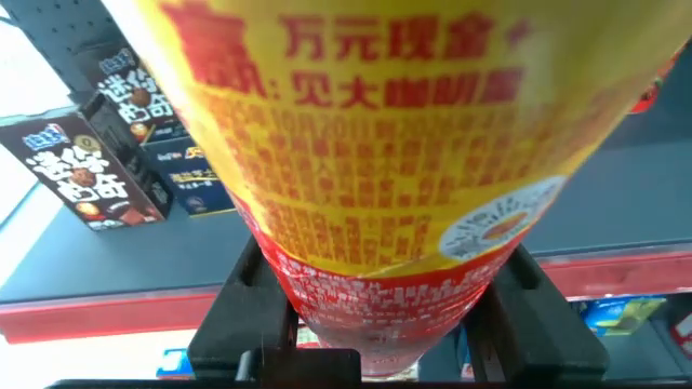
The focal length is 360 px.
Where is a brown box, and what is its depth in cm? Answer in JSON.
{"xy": [72, 144], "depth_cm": 32.2}
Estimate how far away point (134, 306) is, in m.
0.341
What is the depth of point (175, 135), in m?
0.336
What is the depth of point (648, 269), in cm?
30.4
